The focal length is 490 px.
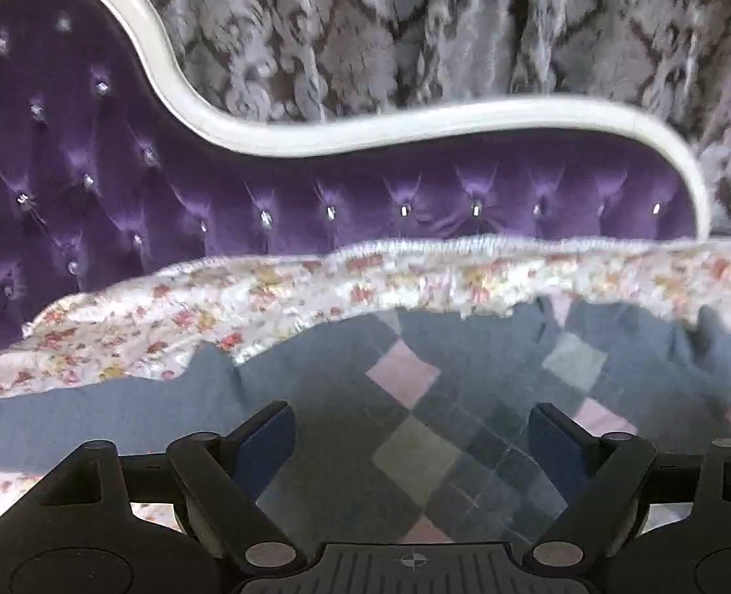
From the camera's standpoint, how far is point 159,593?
0.051m

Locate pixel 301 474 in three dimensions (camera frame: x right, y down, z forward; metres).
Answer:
(-0.047, 0.125, 0.325)

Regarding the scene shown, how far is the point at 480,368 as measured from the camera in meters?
0.406

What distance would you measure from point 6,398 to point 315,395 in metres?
0.335

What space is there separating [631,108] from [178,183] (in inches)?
24.77

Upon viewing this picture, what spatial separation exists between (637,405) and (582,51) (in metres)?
0.485

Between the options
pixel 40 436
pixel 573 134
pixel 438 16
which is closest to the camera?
pixel 40 436

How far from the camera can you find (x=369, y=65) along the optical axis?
571mm

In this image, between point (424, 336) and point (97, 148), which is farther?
point (97, 148)

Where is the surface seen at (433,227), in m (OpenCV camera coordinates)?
(0.086, -0.089, 0.615)

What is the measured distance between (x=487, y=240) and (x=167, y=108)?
1.511 ft

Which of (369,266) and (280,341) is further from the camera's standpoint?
(369,266)

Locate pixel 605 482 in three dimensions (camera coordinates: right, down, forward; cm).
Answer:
(4.2, 3.3, 7.5)

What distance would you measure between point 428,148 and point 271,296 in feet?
0.879

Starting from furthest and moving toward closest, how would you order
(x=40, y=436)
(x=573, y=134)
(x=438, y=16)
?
(x=573, y=134)
(x=438, y=16)
(x=40, y=436)

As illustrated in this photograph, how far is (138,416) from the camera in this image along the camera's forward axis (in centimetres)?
37.6

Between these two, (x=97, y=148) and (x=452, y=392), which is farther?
(x=97, y=148)

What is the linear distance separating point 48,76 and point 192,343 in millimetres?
410

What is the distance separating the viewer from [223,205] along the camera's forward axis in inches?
24.27

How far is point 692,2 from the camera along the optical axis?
47.7 cm

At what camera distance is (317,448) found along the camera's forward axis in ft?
1.134

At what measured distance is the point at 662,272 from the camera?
1.705 ft

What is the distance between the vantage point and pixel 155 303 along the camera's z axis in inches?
20.75
